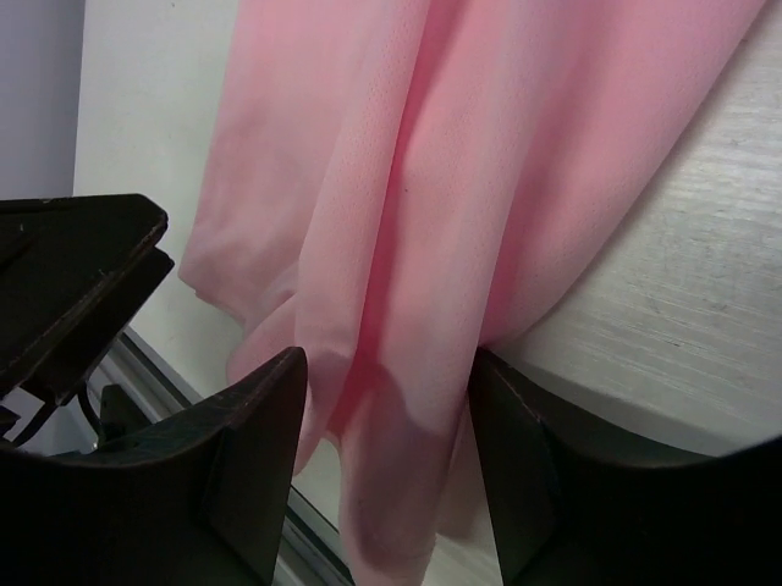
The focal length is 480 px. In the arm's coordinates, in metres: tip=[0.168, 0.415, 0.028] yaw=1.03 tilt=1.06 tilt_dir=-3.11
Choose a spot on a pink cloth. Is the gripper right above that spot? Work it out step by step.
Pink cloth: at (424, 164)
Spot straight below the gripper: (379, 351)
Gap right in the image ≈ 0.018 m
Gap up in the image ≈ 0.055 m
Image right, in the arm's axes = (cos(yaw), sin(yaw)) = (cos(1.03), sin(1.03)) = (0.515, 0.857)
Image up, in the arm's axes = (-sin(yaw), cos(yaw)) = (-0.857, 0.515)
Move = gap right × image right + gap up × image up = 0.018 × (0.515, 0.857) + 0.055 × (-0.857, 0.515) = (-0.038, 0.044) m
Target = tip + move = (0.168, 0.415) + (-0.038, 0.044) = (0.130, 0.459) m
Distance to move = √((-0.038)² + 0.044²) = 0.058 m
Lined up (within 0.02 m)? 0.058 ≥ 0.02, so no
